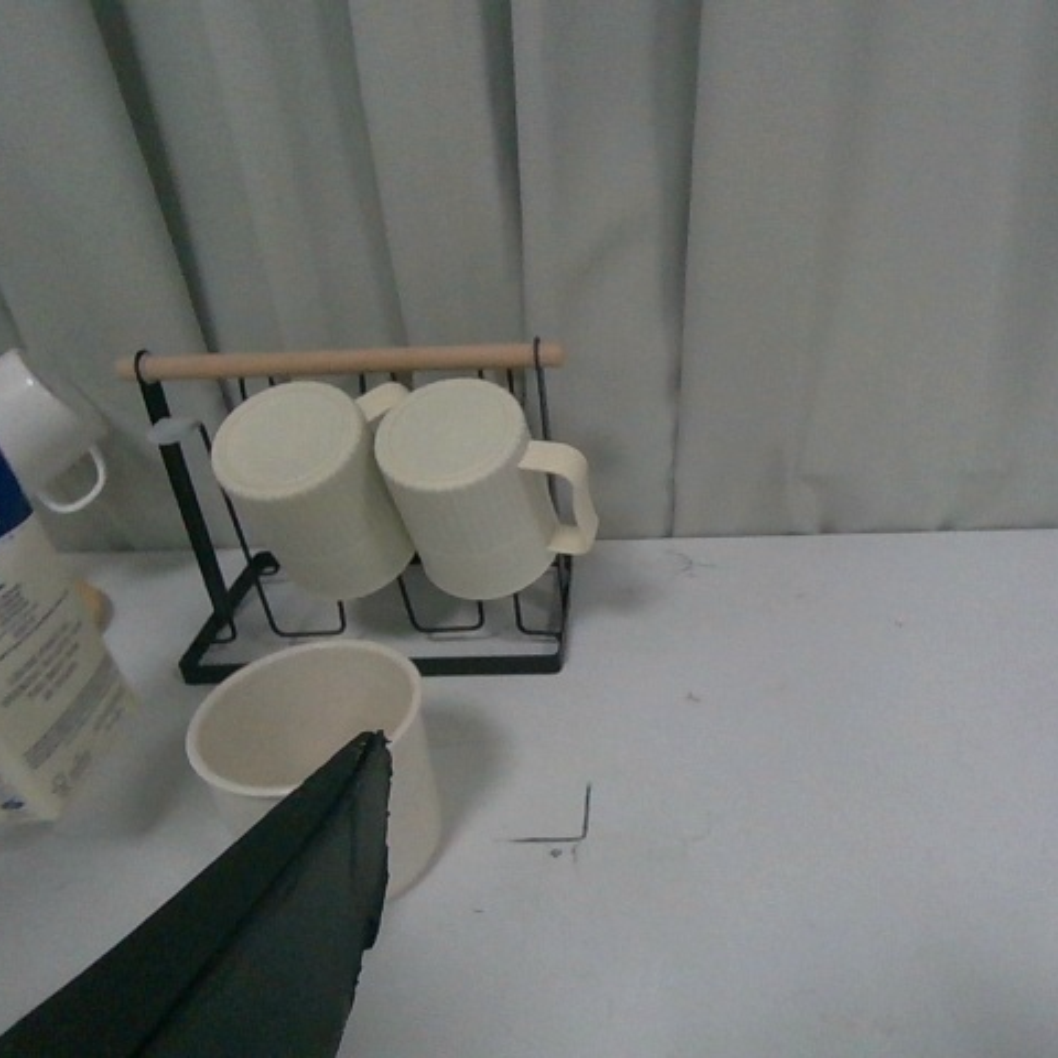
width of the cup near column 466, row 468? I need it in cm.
8.9 cm

